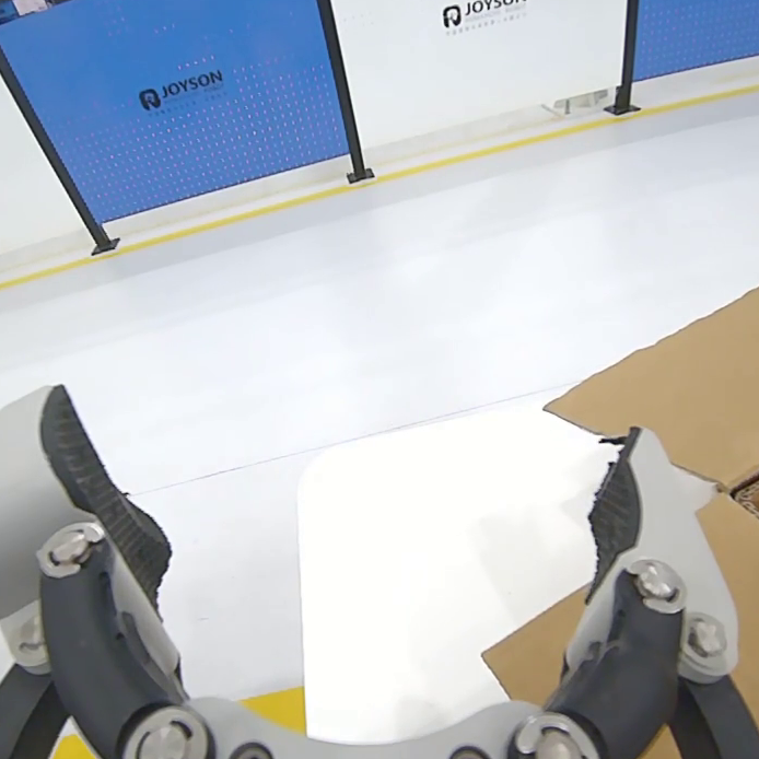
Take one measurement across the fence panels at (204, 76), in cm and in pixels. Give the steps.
Real size ≈ 139.7 cm
Edge pixels: (41, 124), (326, 41)
Apparent size = sqrt((326 - 41)^2 + (124 - 41)^2) = 297 px
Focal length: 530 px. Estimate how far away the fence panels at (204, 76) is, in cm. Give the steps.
Depth = focal length * real size / apparent size = 530 * 139.7 / 297 = 249.3 cm
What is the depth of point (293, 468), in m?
1.375
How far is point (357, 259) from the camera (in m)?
2.107
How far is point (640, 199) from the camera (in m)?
2.025
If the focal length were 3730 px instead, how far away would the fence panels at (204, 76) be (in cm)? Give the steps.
Depth = focal length * real size / apparent size = 3730 * 139.7 / 297 = 1754.5 cm
